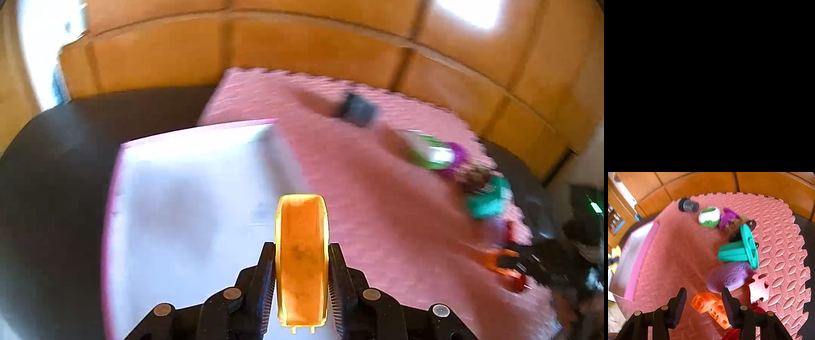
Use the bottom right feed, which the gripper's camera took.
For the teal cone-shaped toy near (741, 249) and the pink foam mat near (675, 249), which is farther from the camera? The pink foam mat, it's more distant.
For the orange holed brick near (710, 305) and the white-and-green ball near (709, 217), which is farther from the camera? The white-and-green ball, it's more distant.
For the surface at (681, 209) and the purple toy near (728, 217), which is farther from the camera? The surface at (681, 209), it's more distant.
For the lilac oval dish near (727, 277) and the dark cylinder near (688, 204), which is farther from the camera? The dark cylinder, it's more distant.
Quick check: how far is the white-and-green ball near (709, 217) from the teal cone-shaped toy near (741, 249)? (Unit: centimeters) ~11.3 centimeters
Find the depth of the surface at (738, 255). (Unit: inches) 5.3 inches.
